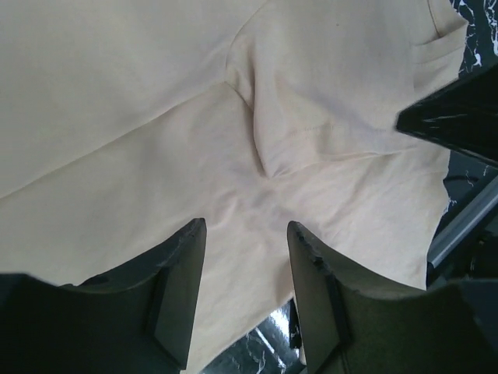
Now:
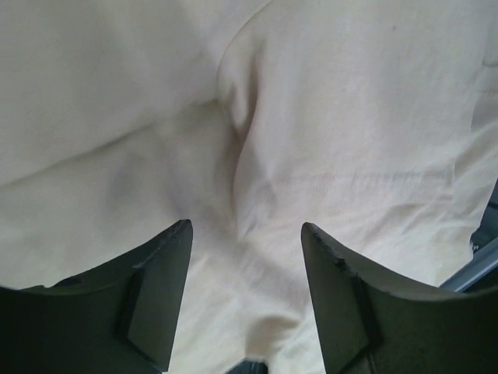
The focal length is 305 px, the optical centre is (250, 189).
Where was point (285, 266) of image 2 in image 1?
[297, 213]
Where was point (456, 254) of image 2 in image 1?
[435, 199]
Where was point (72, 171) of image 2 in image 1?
[139, 135]
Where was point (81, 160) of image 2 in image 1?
[144, 127]
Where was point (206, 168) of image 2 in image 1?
[227, 130]
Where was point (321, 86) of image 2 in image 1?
[297, 66]
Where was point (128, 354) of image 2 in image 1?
on the gripper
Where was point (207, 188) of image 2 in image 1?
[230, 146]
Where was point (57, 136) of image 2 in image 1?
[129, 111]
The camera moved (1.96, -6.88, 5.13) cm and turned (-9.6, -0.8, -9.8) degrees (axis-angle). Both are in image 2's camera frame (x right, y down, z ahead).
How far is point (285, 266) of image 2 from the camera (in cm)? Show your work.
Same point in image 1: (297, 213)
Lens distortion: small
Corrected for the turn = (297, 213) rotated by (9.6, 0.8, 9.8) degrees = (301, 170)
Shift in y = 170 - 266 = -96 px
Pixels from centre = 170 - 189 = -19 px
Depth = (focal length * move down - pixels from centre * move ahead) / shift = (305 * (-6.88) - (-19) * 5.13) / (-96) = (-2098.4 - (-97.47)) / (-96) = -2000.93 / (-96) = 20.8 cm
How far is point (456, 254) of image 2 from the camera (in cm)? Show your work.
Same point in image 1: (435, 199)
Lens distortion: small
Corrected for the turn = (435, 199) rotated by (9.6, 0.8, 9.8) degrees = (441, 180)
Shift in y = 180 - 254 = -74 px
Pixels from centre = 180 - 189 = -9 px
Depth = (focal length * move down - pixels from centre * move ahead) / shift = (305 * (-6.88) - (-9) * 5.13) / (-74) = (-2098.4 - (-46.17)) / (-74) = -2052.23 / (-74) = 27.7 cm
